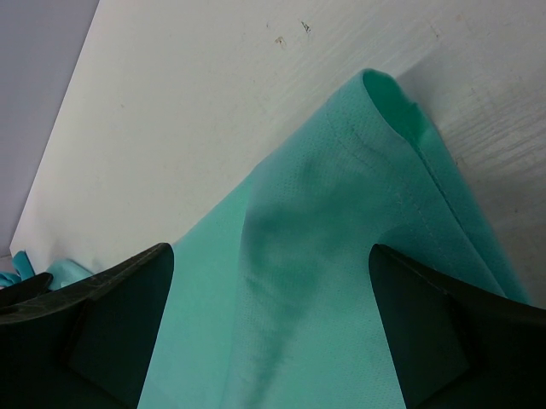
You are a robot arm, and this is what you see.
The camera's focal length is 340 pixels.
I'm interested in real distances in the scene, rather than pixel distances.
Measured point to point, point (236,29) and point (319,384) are 200mm apart.
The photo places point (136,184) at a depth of 292mm.
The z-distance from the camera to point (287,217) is 166mm.
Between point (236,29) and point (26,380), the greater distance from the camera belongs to point (236,29).
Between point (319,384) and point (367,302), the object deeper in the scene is point (319,384).
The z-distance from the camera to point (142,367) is 115mm.
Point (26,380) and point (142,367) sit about 57mm from each other.
